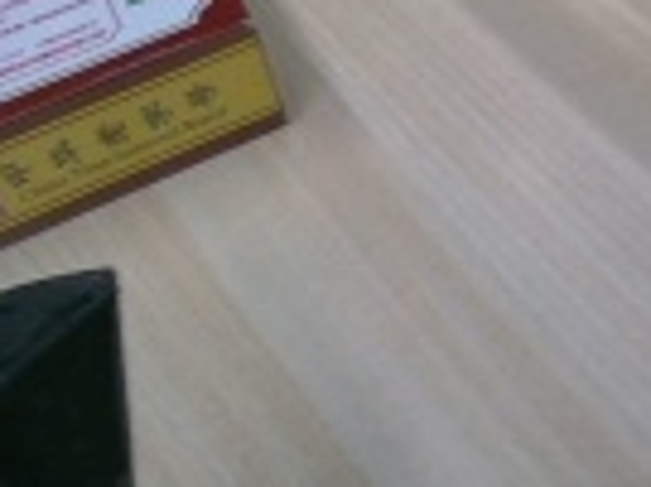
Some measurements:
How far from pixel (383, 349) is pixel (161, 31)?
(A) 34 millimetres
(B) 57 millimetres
B
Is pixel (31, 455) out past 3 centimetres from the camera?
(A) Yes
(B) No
A
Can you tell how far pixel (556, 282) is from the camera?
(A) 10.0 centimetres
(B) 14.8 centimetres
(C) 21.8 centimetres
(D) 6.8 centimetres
B
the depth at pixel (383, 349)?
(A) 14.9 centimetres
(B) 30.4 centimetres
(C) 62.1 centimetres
A
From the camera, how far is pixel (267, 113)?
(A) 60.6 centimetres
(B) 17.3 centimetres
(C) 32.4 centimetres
B
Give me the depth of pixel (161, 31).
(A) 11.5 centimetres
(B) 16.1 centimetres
B
